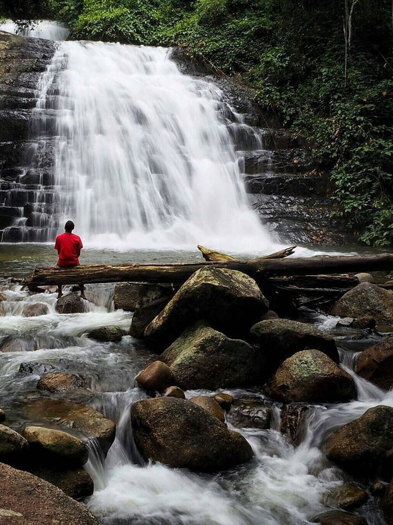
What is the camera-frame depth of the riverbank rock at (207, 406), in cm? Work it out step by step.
Edge pixels: (190, 398), (224, 421)
Real size across the line of sight ≈ 39.1 cm
Size in pixels = √((224 - 190)² + (421 - 398)²) = 41 px
Focal length ≈ 460 px
Distance = focal length · real size / size in pixels = 460 · 39.1 / 41 = 438.7 cm
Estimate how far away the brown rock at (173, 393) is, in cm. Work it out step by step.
Edge pixels: (163, 393), (185, 396)
Real size across the line of sight ≈ 22.3 cm
Size in pixels = √((185 - 163)² + (396 - 393)²) = 22 px
Distance = focal length · real size / size in pixels = 460 · 22.3 / 22 = 466.3 cm
